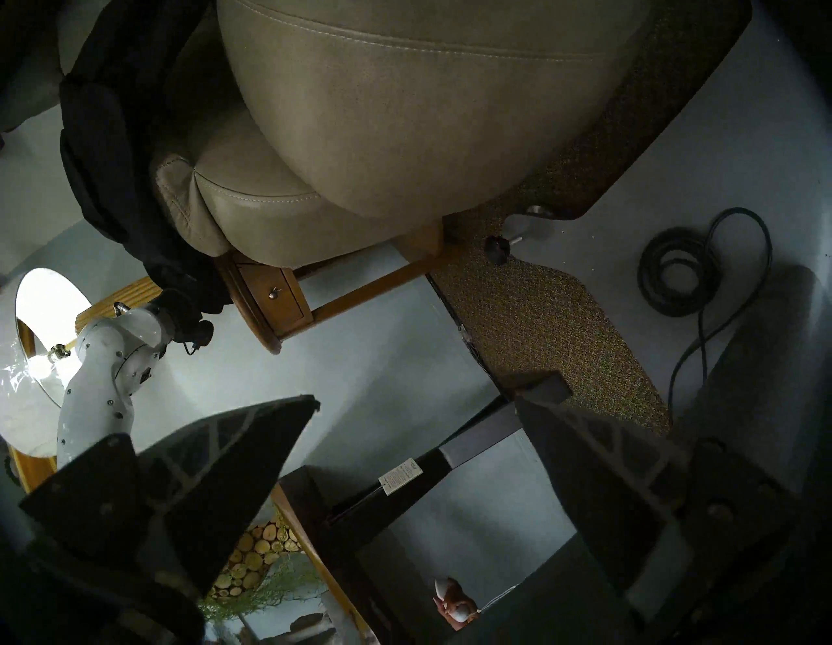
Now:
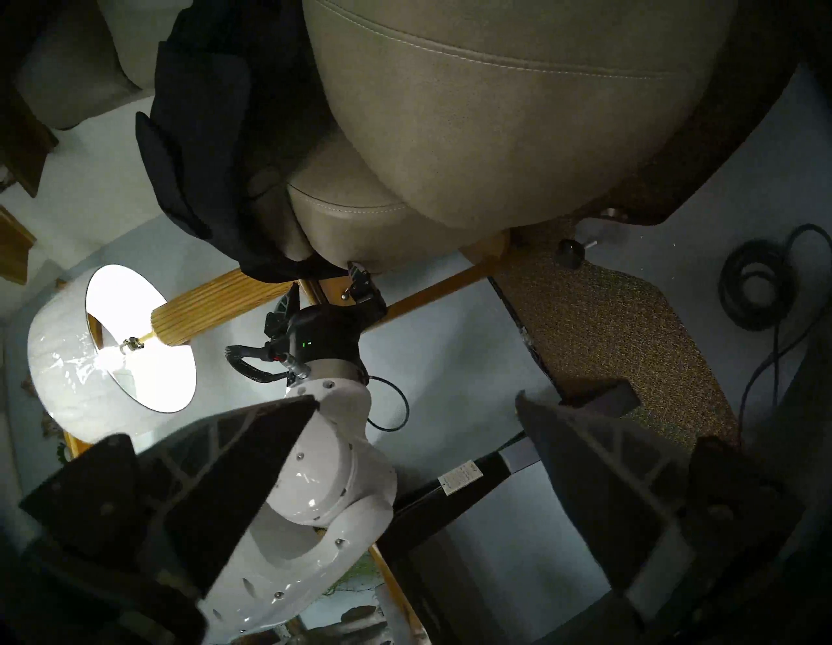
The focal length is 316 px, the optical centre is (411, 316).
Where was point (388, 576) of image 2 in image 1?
[331, 583]
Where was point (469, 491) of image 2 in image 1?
[409, 489]
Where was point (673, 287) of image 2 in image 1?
[594, 280]
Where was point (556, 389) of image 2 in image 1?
[494, 384]
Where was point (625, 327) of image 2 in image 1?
[553, 320]
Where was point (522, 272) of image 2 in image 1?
[458, 271]
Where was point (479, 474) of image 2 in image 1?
[419, 471]
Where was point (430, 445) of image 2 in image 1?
[372, 446]
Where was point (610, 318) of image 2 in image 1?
[539, 312]
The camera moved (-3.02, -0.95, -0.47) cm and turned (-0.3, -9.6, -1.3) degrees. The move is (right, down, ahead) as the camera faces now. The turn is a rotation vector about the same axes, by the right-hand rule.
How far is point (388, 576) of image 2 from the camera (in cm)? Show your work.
Same point in image 1: (331, 583)
Lens distortion: too large to triangulate
Depth ≈ 59.4 cm
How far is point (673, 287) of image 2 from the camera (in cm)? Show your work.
Same point in image 1: (594, 280)
Lens distortion: too large to triangulate
Depth ≈ 45.8 cm
